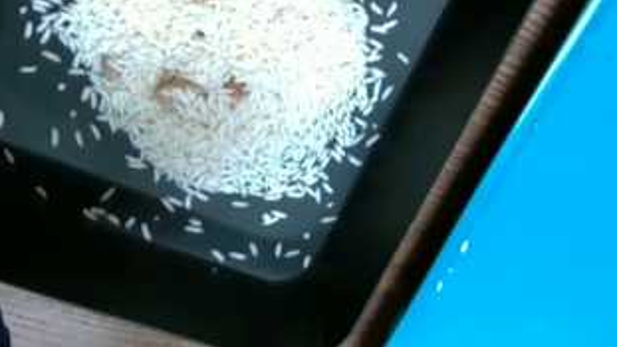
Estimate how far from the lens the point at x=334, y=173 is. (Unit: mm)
259 mm

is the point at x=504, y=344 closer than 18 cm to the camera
no

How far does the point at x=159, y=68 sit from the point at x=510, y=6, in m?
0.123 m

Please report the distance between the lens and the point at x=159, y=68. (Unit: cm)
22.7 cm

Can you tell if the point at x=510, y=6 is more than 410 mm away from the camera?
no

